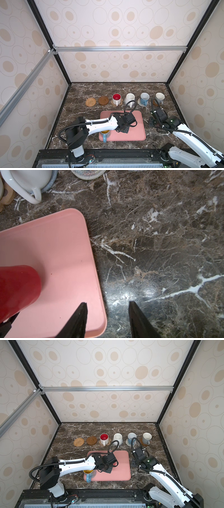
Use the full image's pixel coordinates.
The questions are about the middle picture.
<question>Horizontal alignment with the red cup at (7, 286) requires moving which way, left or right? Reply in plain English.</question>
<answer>Looks like left.</answer>
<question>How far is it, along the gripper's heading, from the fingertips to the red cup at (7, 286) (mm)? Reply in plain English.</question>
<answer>49 mm or so.</answer>
